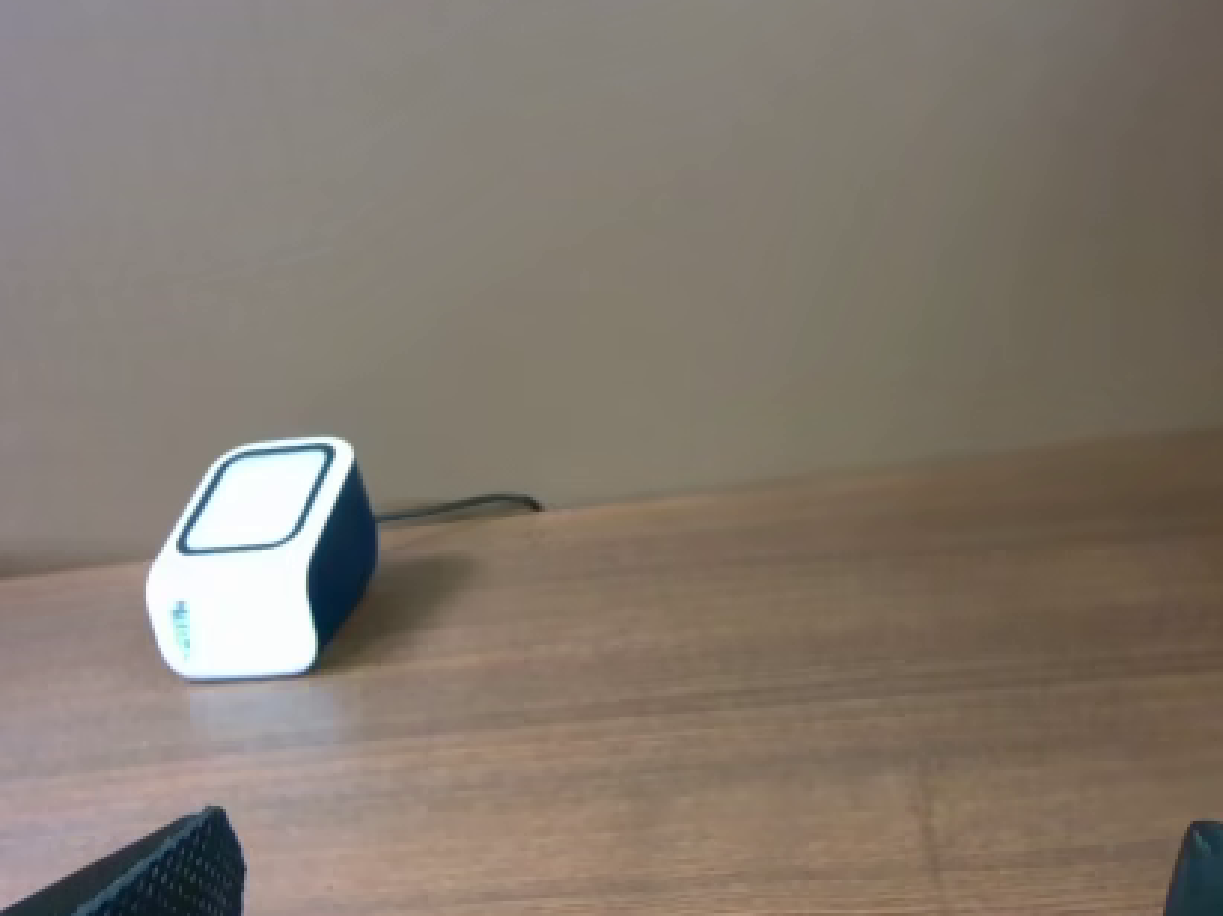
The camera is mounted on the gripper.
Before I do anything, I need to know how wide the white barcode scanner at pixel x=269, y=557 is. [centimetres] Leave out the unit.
11.3
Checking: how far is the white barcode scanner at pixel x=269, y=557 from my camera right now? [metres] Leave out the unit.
0.482
